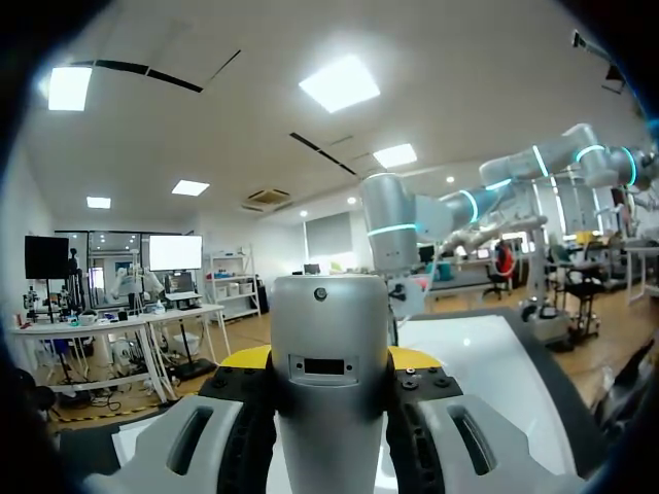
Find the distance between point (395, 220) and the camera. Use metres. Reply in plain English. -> Point (395, 220) is at a depth of 0.392 m.
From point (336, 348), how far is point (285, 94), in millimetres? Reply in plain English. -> Point (285, 94) lies at a distance from point (336, 348) of about 2295 mm.
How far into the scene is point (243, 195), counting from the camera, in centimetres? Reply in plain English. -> Point (243, 195) is at a depth of 400.1 cm.
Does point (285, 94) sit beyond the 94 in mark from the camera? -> no
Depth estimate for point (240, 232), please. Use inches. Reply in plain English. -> The camera sees point (240, 232) at a depth of 197.8 in.
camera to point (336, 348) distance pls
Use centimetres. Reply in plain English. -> Relative to the camera, point (336, 348) sits at a depth of 7.3 cm.
